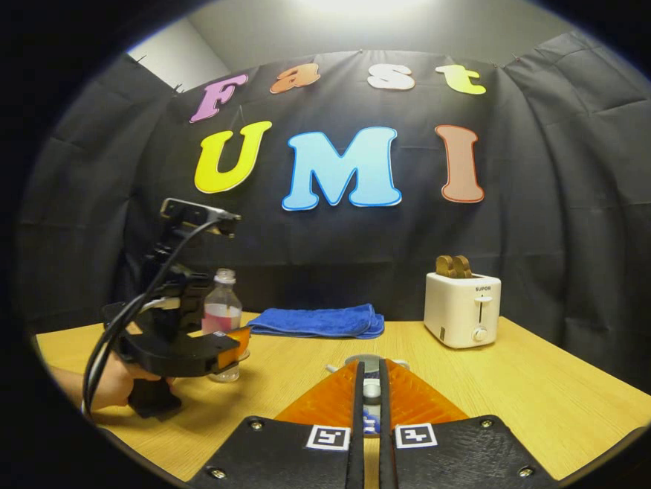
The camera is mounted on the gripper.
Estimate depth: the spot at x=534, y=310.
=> It's 48 centimetres away.
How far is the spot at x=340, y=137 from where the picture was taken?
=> Its depth is about 72 centimetres.
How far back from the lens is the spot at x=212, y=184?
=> I'd say 77 centimetres.
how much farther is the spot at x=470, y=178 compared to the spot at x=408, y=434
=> Looks like 56 centimetres.
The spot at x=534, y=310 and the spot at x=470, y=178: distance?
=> Looks like 52 centimetres.
